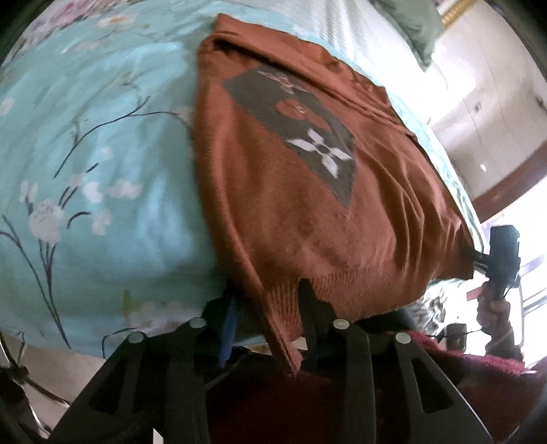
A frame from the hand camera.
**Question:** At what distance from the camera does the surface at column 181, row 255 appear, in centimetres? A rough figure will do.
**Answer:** About 10 centimetres.

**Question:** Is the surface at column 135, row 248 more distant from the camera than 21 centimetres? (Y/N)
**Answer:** N

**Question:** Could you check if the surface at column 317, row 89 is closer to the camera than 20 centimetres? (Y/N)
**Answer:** N

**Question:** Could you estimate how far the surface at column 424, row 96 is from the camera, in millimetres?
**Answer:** Close to 652 millimetres.

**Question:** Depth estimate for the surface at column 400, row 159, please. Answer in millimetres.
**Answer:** It's roughly 269 millimetres from the lens.

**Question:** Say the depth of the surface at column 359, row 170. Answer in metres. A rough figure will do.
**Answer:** That's 0.19 metres.

